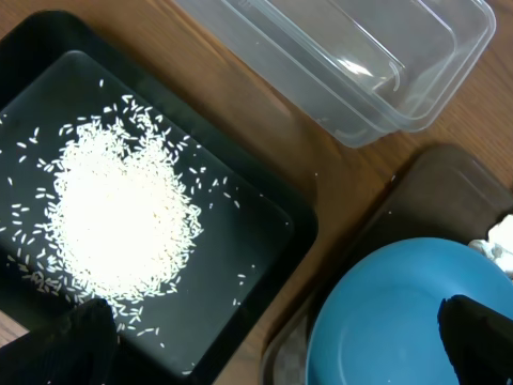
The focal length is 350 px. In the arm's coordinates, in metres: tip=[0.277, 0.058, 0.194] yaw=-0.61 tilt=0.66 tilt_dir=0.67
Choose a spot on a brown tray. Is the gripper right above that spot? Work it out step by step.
Brown tray: pixel (449, 201)
Going straight down, the gripper lands at: (221, 273)
Offset right in the image: about 0.220 m
Offset up in the image: about 0.069 m
Image right, in the arm's axes = (cos(yaw), sin(yaw)) = (cos(-0.61), sin(-0.61)) = (0.820, -0.573)
Image up, in the arm's axes = (-sin(yaw), cos(yaw)) = (0.573, 0.820)
Move = offset right * image right + offset up * image up = 0.220 * (0.820, -0.573) + 0.069 * (0.573, 0.820) = (0.220, -0.069) m
Goal = tip + move = (0.277, 0.058) + (0.220, -0.069) = (0.497, -0.011) m
Length of the move = sqrt(0.220^2 + (-0.069)^2) = 0.231 m
Lined up (within 0.02 m)? 0.231 >= 0.02, so no
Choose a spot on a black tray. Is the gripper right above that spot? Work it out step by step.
Black tray: pixel (31, 83)
Going straight down, the gripper lands at: (221, 273)
Offset right in the image: about -0.159 m
Offset up in the image: about 0.150 m
Image right, in the arm's axes = (cos(yaw), sin(yaw)) = (cos(-0.61), sin(-0.61)) = (0.820, -0.573)
Image up, in the arm's axes = (-sin(yaw), cos(yaw)) = (0.573, 0.820)
Move = offset right * image right + offset up * image up = -0.159 * (0.820, -0.573) + 0.150 * (0.573, 0.820) = (-0.044, 0.214) m
Goal = tip + move = (0.277, 0.058) + (-0.044, 0.214) = (0.233, 0.272) m
Length of the move = sqrt((-0.044)^2 + 0.214^2) = 0.218 m
Lined up (within 0.02 m)? 0.218 >= 0.02, so no
